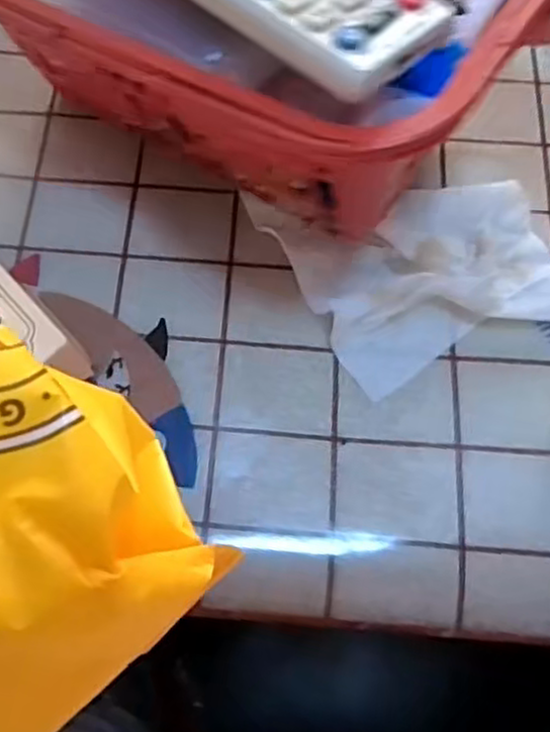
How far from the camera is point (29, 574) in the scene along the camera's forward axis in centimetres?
8.6

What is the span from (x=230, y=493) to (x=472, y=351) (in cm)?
12.3

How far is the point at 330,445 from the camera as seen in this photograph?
1.008 feet

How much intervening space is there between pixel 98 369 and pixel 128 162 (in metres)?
0.112

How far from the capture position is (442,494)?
30.1 cm

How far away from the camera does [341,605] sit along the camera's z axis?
29.1 cm

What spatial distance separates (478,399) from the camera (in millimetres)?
315

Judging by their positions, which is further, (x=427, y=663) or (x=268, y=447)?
(x=427, y=663)

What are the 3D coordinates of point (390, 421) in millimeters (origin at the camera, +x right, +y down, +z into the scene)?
(48, 22, 311)

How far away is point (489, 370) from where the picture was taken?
32.1cm

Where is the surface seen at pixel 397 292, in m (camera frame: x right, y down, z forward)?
(0.052, -0.033, 0.308)

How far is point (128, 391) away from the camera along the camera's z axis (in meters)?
0.310

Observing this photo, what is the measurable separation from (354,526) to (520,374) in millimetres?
100

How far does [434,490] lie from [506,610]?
0.051 m

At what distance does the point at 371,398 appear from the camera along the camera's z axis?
0.313m

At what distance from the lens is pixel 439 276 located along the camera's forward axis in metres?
0.312

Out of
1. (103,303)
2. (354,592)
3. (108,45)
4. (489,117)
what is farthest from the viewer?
(489,117)

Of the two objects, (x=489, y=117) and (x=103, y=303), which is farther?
(x=489, y=117)

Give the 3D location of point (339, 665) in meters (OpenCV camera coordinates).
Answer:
(0.062, 0.304, 0.763)

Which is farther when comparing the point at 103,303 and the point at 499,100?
the point at 499,100

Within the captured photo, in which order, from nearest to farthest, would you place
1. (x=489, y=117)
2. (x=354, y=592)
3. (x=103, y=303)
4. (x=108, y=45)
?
1. (x=108, y=45)
2. (x=354, y=592)
3. (x=103, y=303)
4. (x=489, y=117)

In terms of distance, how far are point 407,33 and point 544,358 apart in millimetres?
168

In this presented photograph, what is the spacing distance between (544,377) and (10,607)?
0.279 meters
